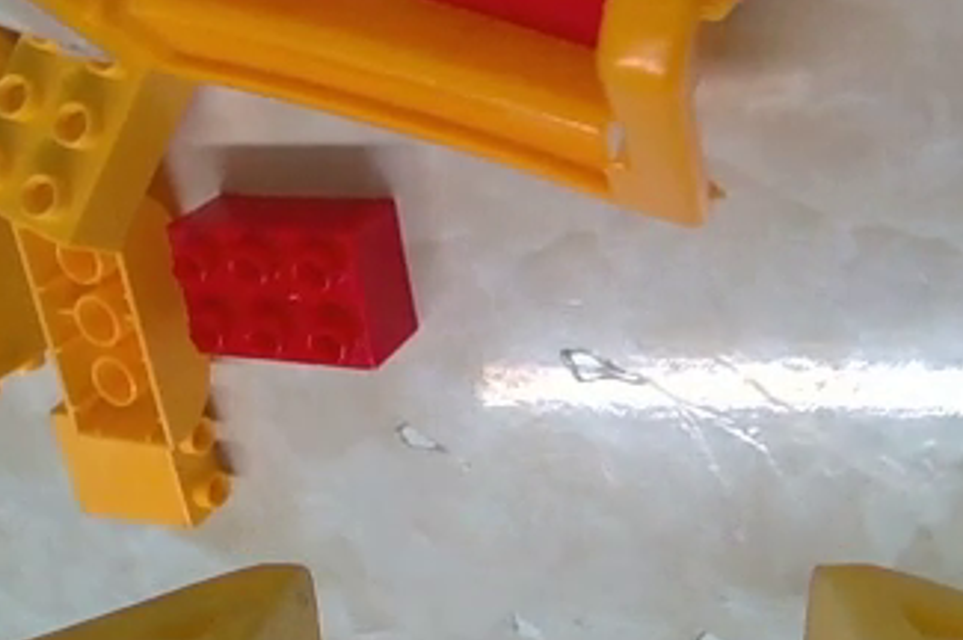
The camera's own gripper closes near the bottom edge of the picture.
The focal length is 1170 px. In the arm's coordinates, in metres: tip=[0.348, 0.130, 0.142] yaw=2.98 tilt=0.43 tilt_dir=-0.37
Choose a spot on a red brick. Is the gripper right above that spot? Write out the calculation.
Red brick: at (294, 280)
Where the gripper would land: (864, 139)
Error right in the picture: about -0.109 m
Error up in the picture: about -0.038 m
Picture right, in the arm's axes = (cos(yaw), sin(yaw)) = (cos(2.98), sin(2.98)) = (-0.987, 0.161)
Picture up, in the arm's axes = (-sin(yaw), cos(yaw)) = (-0.161, -0.987)
Move = error right * picture right + error up * picture up = -0.109 * (-0.987, 0.161) + (-0.038) * (-0.161, -0.987) = (0.114, 0.020) m
New position = tip + move = (0.348, 0.130) + (0.114, 0.020) = (0.462, 0.150) m
Length of the move = sqrt(0.114^2 + 0.020^2) = 0.116 m
Lined up (within 0.02 m)? 0.116 >= 0.02, so no
